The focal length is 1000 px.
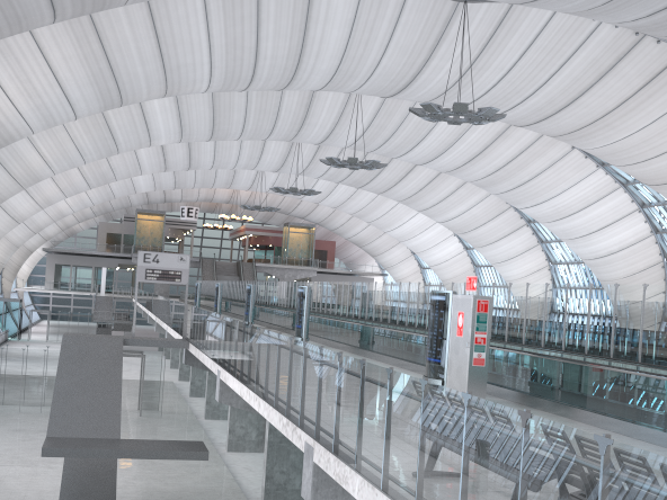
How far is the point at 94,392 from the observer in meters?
25.8

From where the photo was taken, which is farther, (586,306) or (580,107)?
(580,107)

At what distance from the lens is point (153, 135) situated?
208 feet

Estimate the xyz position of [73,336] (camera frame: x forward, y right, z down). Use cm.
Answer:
(2881, -737, 247)

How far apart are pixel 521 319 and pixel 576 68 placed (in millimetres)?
27059

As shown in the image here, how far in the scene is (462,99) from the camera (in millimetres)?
49999

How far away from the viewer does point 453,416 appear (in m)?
6.89

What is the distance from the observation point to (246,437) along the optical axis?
41.2 metres

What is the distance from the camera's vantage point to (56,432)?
23.6 meters

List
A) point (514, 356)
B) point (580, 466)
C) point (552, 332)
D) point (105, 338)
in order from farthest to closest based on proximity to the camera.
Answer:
point (105, 338) → point (552, 332) → point (514, 356) → point (580, 466)

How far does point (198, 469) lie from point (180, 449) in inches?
554

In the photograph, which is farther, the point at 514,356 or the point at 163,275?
the point at 163,275

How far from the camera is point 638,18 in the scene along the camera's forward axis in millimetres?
34243

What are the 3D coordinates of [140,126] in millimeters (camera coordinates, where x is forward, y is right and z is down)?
(61565, -11638, -7424)

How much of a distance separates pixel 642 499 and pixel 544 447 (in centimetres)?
106

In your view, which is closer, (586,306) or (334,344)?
(586,306)

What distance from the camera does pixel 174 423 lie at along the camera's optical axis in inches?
1879

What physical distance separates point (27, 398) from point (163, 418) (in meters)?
6.48

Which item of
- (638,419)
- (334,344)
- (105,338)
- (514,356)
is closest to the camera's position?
(638,419)

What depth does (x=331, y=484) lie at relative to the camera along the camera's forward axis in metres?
11.4

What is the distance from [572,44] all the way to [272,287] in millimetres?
20885

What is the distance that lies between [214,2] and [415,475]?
35.5 m

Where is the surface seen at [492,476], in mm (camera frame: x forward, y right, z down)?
(6106, 989, 1410)
